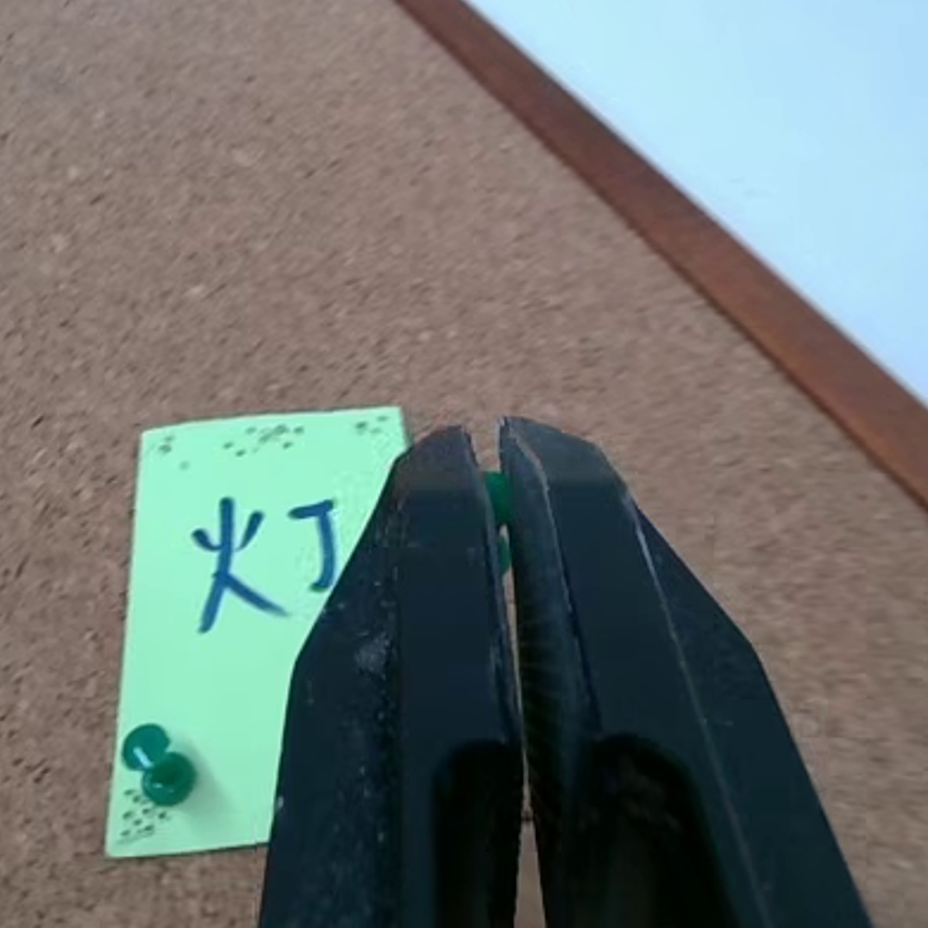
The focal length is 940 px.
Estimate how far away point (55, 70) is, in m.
0.253
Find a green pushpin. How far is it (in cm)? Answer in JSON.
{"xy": [167, 774], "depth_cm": 13.3}
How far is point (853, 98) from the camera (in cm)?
26.0
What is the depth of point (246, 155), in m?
0.231
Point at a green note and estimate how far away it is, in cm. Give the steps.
Location: (253, 505)
Endpoints: (238, 842), (275, 418)
Apparent size = √((275 − 238)² + (842 − 418)²) = 426 px
Real size ≈ 7.3 cm
Depth = focal length × real size ÷ apparent size = 940 × 7.3 ÷ 426 = 16.1 cm
